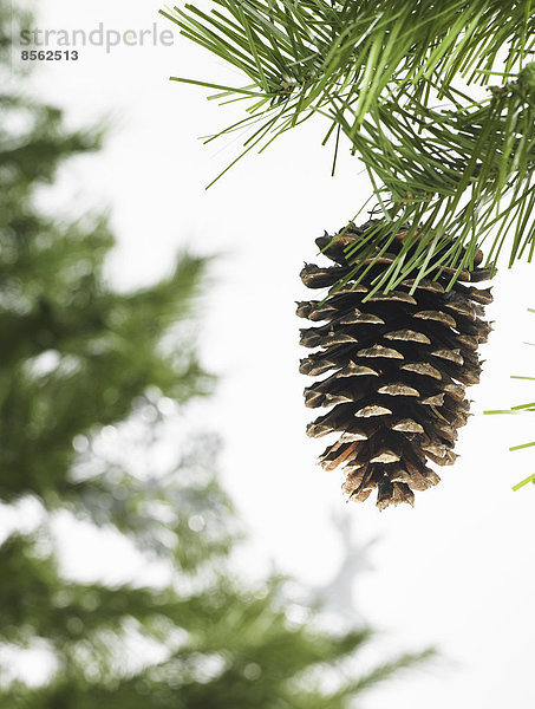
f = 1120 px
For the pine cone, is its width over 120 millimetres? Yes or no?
no
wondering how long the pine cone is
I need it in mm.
92
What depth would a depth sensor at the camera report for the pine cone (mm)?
366
